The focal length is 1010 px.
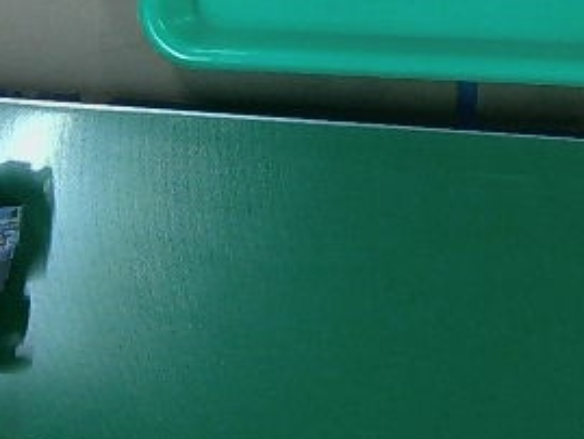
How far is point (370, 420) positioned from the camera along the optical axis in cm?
43.5

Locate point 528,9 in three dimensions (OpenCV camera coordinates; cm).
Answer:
(11.3, -10.0, 47.2)

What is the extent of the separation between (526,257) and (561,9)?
130mm

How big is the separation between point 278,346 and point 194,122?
0.102 meters

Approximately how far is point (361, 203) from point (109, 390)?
13.6 cm

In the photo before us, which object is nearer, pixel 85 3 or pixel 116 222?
pixel 116 222

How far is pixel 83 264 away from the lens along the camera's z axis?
446mm

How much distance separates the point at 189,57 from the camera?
471mm

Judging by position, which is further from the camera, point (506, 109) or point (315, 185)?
point (506, 109)

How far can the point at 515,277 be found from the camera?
0.421 m

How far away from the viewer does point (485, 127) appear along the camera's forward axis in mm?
483

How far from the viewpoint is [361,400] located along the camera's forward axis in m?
0.435

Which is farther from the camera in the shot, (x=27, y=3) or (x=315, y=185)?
(x=27, y=3)

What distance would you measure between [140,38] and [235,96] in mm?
55

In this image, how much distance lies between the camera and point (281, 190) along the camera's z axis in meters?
0.431

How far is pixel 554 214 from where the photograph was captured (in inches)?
16.39

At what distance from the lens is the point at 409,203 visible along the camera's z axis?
424 mm

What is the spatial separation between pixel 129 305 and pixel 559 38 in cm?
23.4

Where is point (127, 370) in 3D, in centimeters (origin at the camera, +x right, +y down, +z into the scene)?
(-7.1, 6.5, 44.8)

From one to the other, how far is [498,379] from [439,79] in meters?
0.148

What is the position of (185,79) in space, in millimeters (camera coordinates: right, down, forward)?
(-52, -69, 500)
